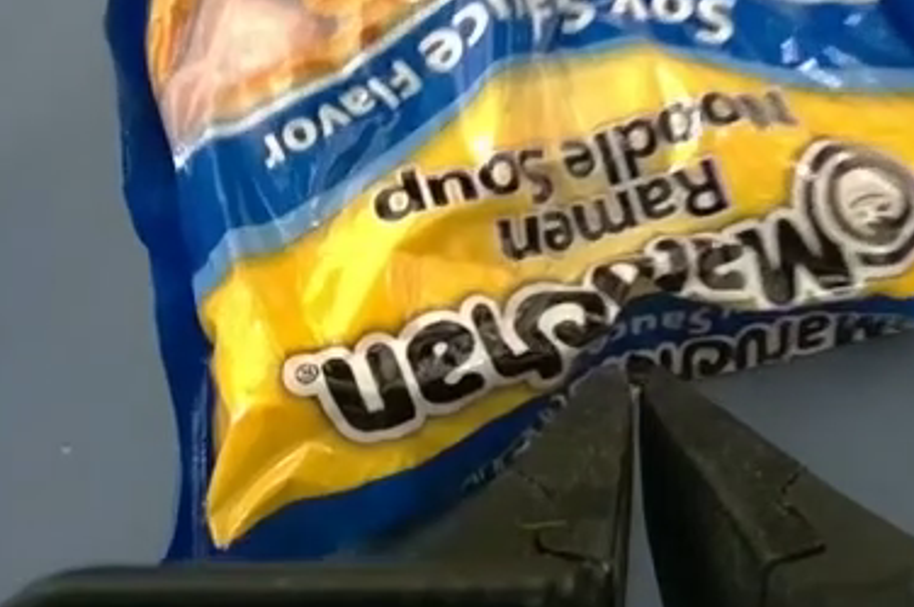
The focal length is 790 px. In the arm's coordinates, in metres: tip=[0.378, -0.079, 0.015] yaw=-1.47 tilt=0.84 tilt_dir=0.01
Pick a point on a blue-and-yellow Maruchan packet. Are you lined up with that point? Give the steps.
Blue-and-yellow Maruchan packet: pixel (582, 161)
Spot straight below the gripper: (618, 433)
Error right in the image ≈ -0.009 m
Error up in the image ≈ 0.033 m
Image right, in the arm's axes = (cos(yaw), sin(yaw)) = (cos(-1.47), sin(-1.47)) = (0.101, -0.995)
Image up, in the arm's axes = (-sin(yaw), cos(yaw)) = (0.995, 0.101)
Move = error right × image right + error up × image up = -0.009 × (0.101, -0.995) + 0.033 × (0.995, 0.101) = (0.032, 0.012) m
New position = tip + move = (0.378, -0.079) + (0.032, 0.012) = (0.410, -0.067) m
Distance to move = √(0.032² + 0.012²) = 0.034 m
Lined up (within 0.02 m)? 0.034 ≥ 0.02, so no
